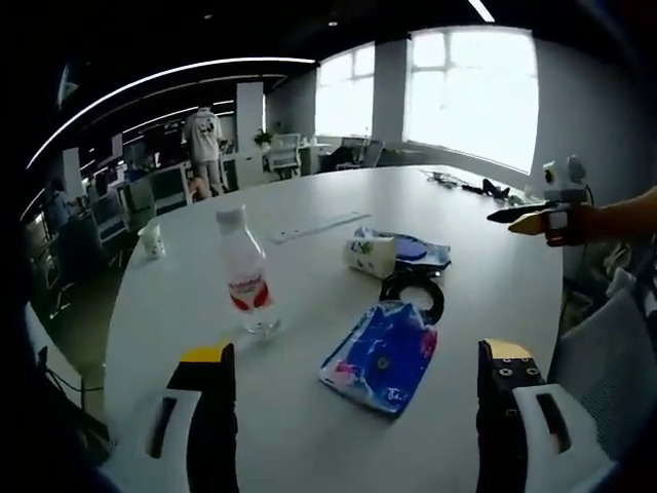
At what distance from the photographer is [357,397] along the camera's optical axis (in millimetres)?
190

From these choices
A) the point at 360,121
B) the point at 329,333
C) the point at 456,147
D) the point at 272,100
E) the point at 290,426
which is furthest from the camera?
the point at 272,100

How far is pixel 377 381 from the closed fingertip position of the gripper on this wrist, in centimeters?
11.7

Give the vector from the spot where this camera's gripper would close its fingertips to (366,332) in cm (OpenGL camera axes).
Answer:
(2.6, -5.1, -14.2)

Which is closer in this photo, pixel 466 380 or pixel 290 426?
pixel 290 426

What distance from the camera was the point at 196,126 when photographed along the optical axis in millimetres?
1607

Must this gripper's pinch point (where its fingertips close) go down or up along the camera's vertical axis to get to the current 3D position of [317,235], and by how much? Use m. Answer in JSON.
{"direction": "up", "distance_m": 0.091}

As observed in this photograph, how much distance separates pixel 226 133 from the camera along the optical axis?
4.314m

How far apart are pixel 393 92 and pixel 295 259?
3.028 meters

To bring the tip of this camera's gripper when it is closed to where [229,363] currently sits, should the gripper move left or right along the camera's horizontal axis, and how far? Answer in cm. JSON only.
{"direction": "left", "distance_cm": 5.4}

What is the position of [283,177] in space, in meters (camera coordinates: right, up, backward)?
(-1.003, 1.167, -3.099)

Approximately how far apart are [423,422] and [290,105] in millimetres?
5737

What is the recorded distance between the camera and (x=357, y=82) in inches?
109.06

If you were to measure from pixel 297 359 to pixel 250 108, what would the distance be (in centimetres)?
580.0

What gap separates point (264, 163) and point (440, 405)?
3324mm

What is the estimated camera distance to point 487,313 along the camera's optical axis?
0.299 metres

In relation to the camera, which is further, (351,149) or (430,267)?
(351,149)

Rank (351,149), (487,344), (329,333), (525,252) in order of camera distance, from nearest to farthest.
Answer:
(487,344)
(329,333)
(525,252)
(351,149)

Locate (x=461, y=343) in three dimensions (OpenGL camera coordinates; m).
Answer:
(0.157, -0.126, -0.255)

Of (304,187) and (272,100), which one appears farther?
(272,100)

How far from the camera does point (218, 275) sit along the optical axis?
369 mm

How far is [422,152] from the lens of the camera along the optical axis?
2363mm

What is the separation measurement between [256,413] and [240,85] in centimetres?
595.7

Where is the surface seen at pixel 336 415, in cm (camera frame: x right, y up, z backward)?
(-1.3, -17.0, -18.1)

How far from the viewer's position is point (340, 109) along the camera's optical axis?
3.277 meters

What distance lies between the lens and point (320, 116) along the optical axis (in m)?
3.689

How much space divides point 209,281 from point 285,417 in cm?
29.4
